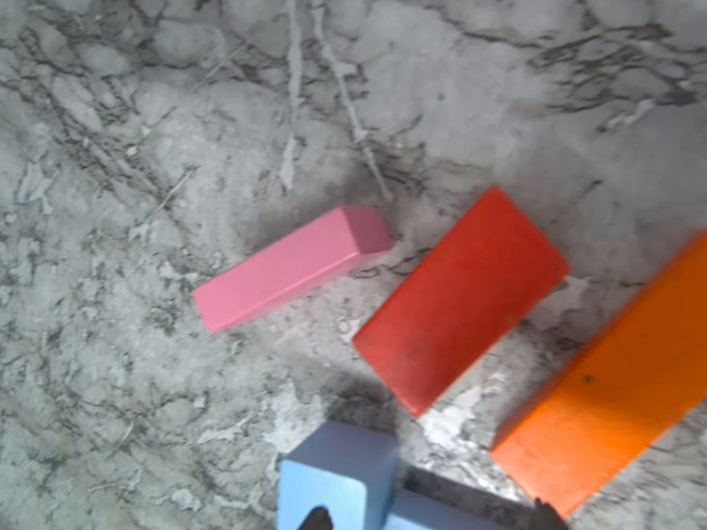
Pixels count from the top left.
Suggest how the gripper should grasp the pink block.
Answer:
Across its narrow width
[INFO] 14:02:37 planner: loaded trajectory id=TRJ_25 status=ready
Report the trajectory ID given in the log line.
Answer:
The trajectory ID is TRJ_25.
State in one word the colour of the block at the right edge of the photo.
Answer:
Orange
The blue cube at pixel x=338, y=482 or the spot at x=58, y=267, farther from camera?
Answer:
The spot at x=58, y=267
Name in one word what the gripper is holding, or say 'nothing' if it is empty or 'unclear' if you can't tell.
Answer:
Unclear
